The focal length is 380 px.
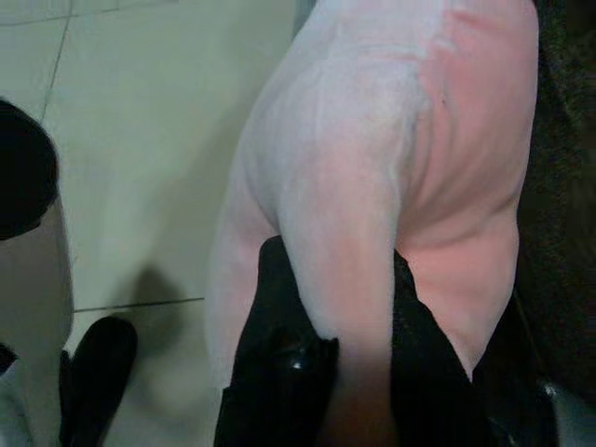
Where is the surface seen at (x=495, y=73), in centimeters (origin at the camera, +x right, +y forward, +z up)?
(5.2, 10.2, 4.0)

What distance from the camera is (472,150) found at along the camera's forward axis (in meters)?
0.097

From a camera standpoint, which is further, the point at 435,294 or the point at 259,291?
the point at 435,294

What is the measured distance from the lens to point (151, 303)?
0.560 meters

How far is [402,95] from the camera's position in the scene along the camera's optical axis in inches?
2.95

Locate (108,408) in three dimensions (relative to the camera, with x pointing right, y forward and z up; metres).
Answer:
(-0.248, 0.486, -0.242)

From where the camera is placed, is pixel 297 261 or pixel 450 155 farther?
pixel 450 155

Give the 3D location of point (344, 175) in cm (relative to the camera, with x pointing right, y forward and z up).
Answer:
(0.7, 6.1, 0.7)

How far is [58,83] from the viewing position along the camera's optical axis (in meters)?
0.682

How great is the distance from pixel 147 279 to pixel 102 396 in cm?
16.2

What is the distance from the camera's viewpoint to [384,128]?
0.223ft

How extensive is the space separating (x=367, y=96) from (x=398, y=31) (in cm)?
3.2

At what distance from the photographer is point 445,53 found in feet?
0.303

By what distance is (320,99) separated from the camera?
7.3 cm

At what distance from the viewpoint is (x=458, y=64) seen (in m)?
0.094

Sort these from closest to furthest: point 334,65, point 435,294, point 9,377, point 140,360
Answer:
point 334,65
point 435,294
point 9,377
point 140,360

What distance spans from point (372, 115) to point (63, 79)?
79.6 cm

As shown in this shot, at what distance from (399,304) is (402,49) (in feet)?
0.196

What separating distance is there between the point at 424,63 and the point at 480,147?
0.028 meters

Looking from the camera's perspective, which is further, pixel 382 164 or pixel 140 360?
pixel 140 360

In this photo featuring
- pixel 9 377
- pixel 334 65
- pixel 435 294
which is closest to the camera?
pixel 334 65

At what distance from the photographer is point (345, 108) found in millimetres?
70

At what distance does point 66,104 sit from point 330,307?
765mm
